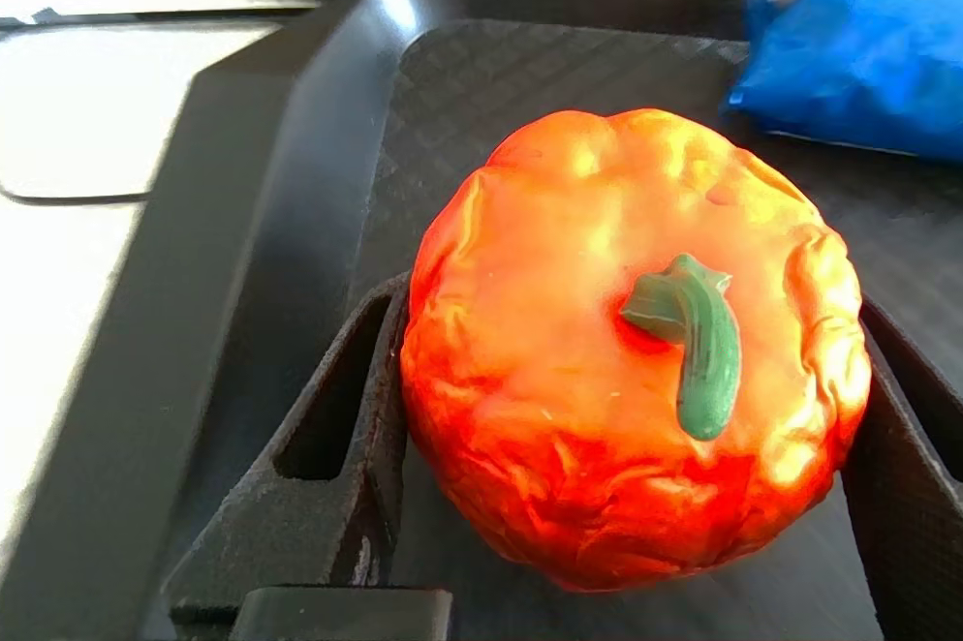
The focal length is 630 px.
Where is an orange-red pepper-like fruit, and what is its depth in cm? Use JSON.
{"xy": [621, 501], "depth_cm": 7.8}
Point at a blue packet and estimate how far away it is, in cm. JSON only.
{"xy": [952, 65], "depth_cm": 15.7}
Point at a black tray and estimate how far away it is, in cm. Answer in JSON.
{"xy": [341, 120], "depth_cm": 16.8}
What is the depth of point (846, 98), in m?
0.162
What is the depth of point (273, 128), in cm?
14.9
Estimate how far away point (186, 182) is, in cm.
14.1
